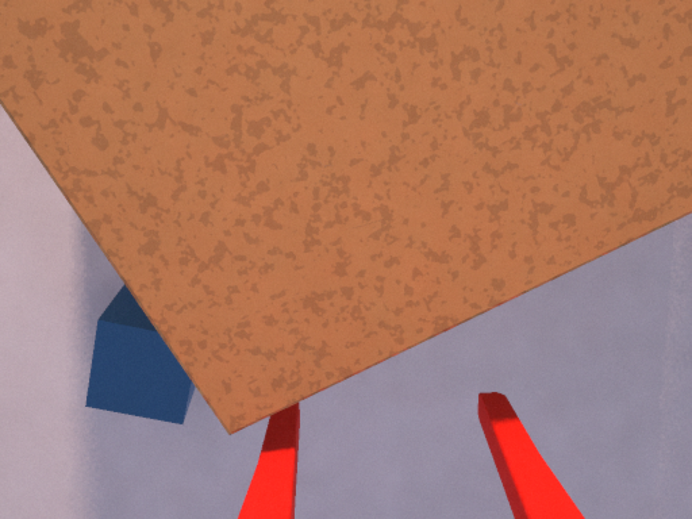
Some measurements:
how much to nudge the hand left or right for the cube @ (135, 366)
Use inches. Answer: 2.3 in left
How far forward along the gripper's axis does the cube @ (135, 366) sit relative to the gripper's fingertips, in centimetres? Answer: 3.5 cm
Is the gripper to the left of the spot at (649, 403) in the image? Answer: yep
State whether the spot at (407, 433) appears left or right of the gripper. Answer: right
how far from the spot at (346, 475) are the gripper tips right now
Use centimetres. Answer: 8.8 cm
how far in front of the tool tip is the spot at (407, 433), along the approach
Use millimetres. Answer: 59 mm
